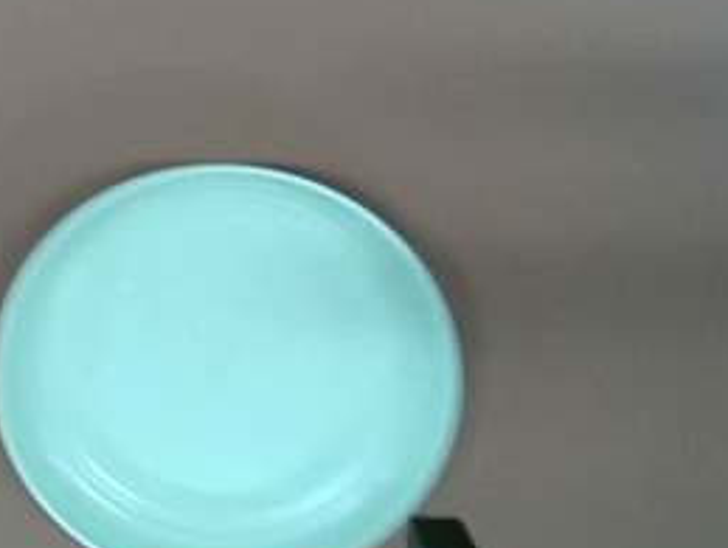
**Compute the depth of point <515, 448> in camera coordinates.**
21 inches.

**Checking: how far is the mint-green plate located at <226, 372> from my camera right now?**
19 inches.

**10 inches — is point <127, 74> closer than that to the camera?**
No.

